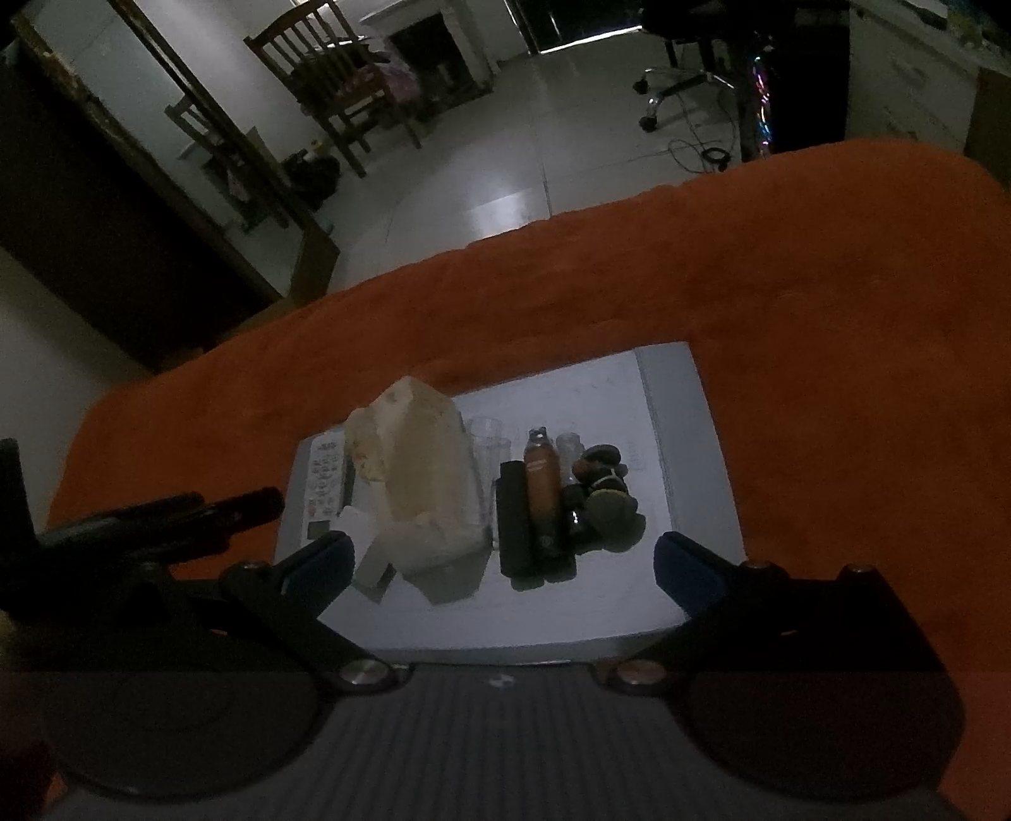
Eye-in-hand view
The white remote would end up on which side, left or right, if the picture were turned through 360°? left
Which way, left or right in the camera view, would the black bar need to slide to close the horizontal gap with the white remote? left
